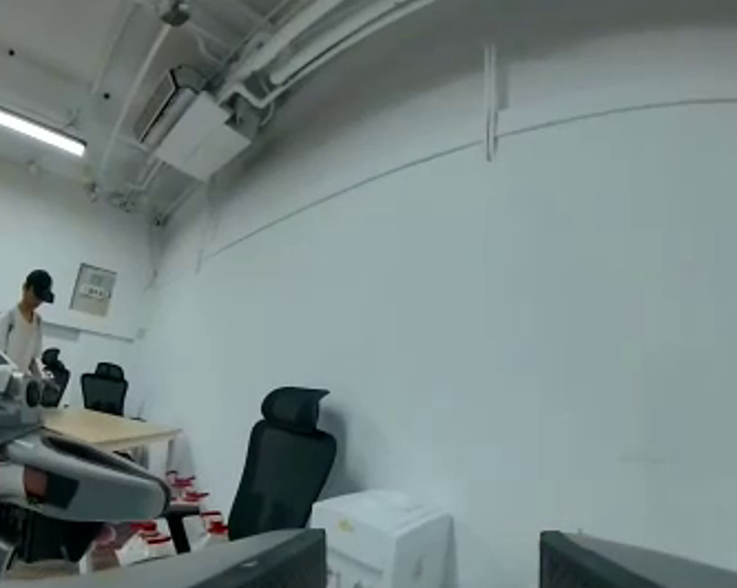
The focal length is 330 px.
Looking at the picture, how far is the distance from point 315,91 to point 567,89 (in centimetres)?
211.7

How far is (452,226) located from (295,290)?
0.92 meters

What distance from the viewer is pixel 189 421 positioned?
2.33 metres

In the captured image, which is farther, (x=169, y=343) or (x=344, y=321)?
(x=169, y=343)

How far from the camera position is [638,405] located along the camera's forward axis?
61.4 cm

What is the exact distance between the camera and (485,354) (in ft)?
3.11

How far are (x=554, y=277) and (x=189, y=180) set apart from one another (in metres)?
4.17

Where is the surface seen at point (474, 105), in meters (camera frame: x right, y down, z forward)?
(0.431, -0.851, 1.384)

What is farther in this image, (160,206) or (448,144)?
(160,206)

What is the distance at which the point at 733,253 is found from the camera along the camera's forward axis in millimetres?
564

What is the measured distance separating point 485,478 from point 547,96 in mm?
1410

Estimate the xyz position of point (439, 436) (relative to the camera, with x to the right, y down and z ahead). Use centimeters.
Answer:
(21.4, 44.2, 95.6)

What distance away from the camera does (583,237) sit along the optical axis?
34.09 inches

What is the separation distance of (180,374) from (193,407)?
1.599ft

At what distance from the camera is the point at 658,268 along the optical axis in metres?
0.69

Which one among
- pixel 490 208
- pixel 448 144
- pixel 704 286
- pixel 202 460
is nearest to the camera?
pixel 704 286

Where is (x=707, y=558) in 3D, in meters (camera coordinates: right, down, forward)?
(0.753, 0.565, 0.356)

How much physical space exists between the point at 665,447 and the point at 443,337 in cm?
72.5

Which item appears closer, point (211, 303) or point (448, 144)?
point (448, 144)

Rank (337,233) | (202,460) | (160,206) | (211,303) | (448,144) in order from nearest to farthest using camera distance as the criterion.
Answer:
(448,144) → (337,233) → (202,460) → (211,303) → (160,206)

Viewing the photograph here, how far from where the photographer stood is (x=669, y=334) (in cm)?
62.1

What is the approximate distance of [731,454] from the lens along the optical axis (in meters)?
0.42

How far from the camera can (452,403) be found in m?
0.97
